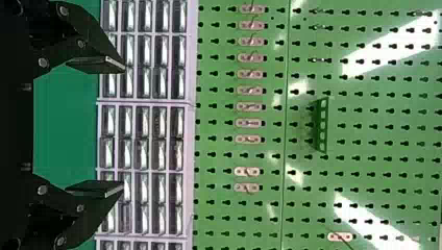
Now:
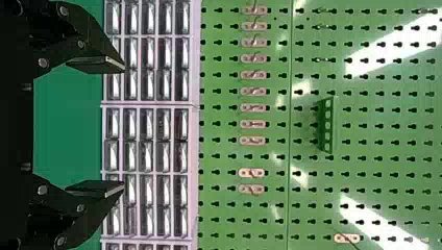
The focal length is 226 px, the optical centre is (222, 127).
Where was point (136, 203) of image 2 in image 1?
[131, 201]
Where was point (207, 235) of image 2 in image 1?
[202, 233]
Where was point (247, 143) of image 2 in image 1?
[243, 142]
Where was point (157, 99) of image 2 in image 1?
[154, 97]
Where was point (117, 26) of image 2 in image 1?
[113, 23]
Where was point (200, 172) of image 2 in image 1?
[196, 170]
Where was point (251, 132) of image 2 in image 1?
[247, 131]
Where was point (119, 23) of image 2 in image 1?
[115, 20]
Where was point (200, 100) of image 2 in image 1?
[196, 98]
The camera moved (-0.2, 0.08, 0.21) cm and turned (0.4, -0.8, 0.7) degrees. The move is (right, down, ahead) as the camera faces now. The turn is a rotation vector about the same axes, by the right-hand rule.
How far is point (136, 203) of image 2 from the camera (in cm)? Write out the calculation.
Match in image 1: (131, 201)
Lens distortion: small
With the camera's turn undone = (131, 201) rotated by (-0.4, 0.8, -0.7) degrees = (135, 203)
Parallax in x = 135 - 136 = -1 px, too small to triangulate
Depth ≈ 54.6 cm
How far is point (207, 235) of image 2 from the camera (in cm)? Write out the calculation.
Match in image 1: (202, 233)
Lens distortion: small
With the camera's turn undone = (202, 233) rotated by (-0.4, 0.8, -0.7) degrees = (206, 235)
Parallax in x = 206 - 207 = -1 px, too small to triangulate
Depth ≈ 69.9 cm
